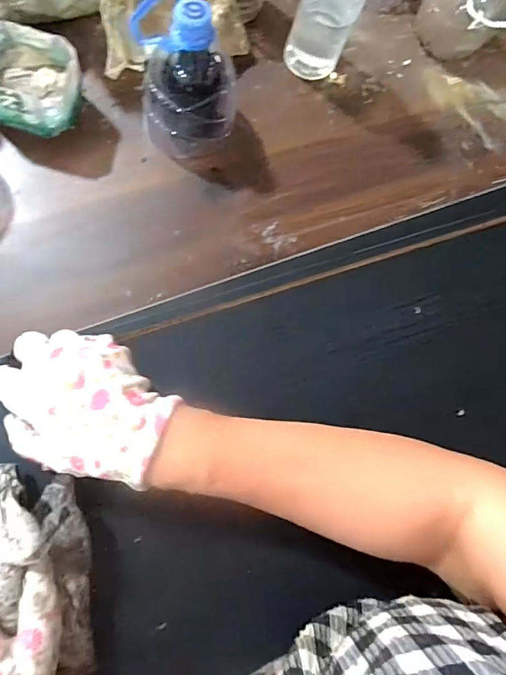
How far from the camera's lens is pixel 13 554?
10.55 inches

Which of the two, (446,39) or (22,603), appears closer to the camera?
(22,603)

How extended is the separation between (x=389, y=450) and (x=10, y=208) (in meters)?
0.421

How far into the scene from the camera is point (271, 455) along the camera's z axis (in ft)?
1.033

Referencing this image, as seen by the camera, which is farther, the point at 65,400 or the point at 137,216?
the point at 137,216

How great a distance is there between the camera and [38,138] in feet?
1.496

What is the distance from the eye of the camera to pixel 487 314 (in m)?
0.429

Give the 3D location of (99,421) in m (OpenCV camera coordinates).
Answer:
(-0.100, 0.054, 0.283)

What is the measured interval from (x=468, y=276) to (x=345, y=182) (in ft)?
0.557

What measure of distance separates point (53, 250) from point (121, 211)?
0.083 meters

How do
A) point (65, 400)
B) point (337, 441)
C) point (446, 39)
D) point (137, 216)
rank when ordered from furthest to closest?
point (446, 39), point (137, 216), point (337, 441), point (65, 400)

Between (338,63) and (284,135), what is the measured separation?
0.124 m

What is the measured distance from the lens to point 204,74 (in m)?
0.408

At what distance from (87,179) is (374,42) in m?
0.394

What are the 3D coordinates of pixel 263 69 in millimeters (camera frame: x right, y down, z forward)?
(11, -324, 520)

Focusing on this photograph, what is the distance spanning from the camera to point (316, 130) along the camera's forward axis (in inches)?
20.41

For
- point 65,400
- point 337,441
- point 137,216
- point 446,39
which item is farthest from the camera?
point 446,39

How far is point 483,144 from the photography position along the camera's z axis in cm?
55.5

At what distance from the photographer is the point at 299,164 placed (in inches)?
19.92

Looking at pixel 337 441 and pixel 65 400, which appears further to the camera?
pixel 337 441

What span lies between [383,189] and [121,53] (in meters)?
0.331

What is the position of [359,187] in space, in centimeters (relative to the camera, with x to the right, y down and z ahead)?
(12.0, -17.2, 51.2)

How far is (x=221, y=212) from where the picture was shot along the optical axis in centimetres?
48.0
